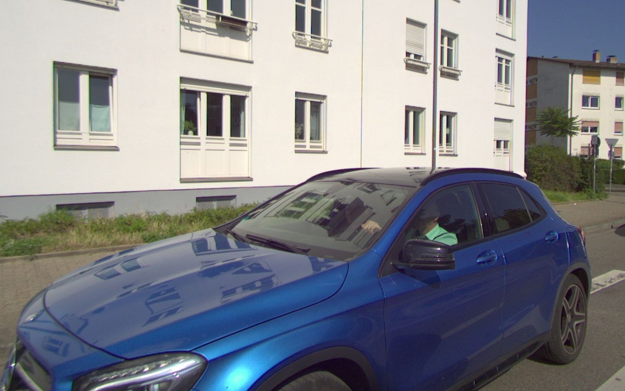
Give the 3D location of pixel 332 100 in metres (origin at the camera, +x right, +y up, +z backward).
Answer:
(0.57, 2.60, -11.85)

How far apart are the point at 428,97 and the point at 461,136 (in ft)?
7.65

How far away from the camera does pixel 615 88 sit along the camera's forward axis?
48.1m

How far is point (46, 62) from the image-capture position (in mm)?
7709

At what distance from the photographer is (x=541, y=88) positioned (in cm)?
5158

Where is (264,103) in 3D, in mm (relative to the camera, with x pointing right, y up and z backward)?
(-1222, 2224, -10517)

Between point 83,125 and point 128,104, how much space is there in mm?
935

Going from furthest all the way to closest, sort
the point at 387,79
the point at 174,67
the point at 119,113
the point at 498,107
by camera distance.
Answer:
the point at 498,107
the point at 387,79
the point at 174,67
the point at 119,113

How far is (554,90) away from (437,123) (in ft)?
143

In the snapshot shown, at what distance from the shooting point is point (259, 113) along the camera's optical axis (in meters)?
10.5

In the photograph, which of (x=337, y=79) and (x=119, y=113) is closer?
(x=119, y=113)

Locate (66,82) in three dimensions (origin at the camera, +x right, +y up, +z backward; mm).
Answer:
(-6238, 2743, -10598)

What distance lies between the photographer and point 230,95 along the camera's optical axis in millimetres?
12033

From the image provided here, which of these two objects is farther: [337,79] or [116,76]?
[337,79]

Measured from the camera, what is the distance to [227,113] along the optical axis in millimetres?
12244

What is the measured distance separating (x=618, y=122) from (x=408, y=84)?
48076mm

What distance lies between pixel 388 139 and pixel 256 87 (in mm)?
4901

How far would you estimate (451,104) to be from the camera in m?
15.2

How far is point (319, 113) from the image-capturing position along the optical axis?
12.0 m

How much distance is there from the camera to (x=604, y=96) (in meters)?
47.9

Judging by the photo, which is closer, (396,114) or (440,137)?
(396,114)

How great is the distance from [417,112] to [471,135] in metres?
2.75

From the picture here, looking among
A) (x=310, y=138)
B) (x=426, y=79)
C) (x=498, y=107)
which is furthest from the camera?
(x=498, y=107)
